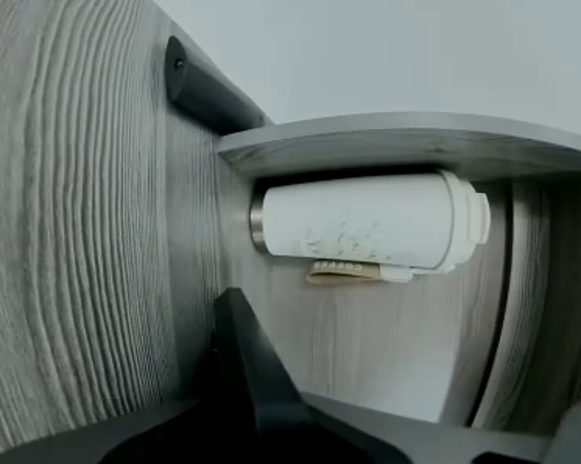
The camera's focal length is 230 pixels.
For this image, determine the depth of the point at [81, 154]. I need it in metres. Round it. Roughly 0.06 metres from the viewpoint.
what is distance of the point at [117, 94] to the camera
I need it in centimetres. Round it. Depth: 8 centimetres.
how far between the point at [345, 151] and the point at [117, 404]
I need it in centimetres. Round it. About 20 centimetres, straight-line.
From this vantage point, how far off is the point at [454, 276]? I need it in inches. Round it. That's 10 inches.
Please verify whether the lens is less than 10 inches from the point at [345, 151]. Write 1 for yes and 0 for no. 1
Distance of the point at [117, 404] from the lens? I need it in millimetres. The depth is 61 millimetres.
